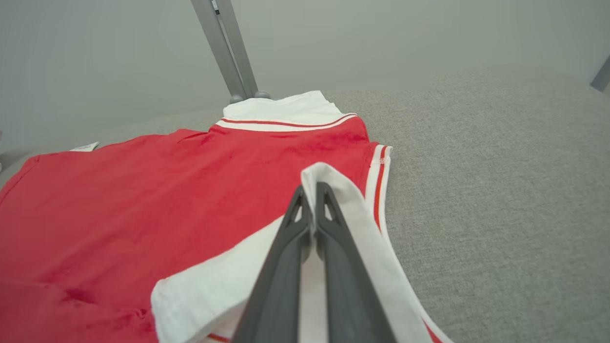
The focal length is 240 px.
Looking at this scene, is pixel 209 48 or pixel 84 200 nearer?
pixel 84 200

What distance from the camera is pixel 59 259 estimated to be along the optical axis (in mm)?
187

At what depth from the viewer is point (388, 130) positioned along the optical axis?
0.812 ft

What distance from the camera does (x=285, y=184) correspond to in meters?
0.210

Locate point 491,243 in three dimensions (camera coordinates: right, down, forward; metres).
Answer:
(0.123, 0.048, 0.156)

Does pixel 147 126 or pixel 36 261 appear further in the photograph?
pixel 147 126

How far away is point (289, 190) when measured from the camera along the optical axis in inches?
8.08

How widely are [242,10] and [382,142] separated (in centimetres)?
45.8

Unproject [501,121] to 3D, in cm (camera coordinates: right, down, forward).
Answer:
(19.6, -5.0, 23.5)

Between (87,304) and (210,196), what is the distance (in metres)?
0.108

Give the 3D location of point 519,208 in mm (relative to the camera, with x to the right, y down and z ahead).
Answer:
(156, 27, 170)

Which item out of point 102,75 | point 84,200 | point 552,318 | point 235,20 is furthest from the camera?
point 102,75

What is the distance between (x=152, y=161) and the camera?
0.867 ft

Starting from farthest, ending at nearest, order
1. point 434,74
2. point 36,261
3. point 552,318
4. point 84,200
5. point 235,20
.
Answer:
point 235,20, point 434,74, point 84,200, point 36,261, point 552,318

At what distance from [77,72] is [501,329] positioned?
2.823 ft

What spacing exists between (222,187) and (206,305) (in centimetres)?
12.1

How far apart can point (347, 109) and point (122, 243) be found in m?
0.259

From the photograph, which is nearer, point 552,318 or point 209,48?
point 552,318

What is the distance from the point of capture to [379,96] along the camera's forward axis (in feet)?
0.988

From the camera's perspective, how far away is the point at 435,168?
0.669 ft

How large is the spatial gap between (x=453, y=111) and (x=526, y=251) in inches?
6.20

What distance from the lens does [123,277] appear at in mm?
172

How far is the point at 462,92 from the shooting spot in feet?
0.925
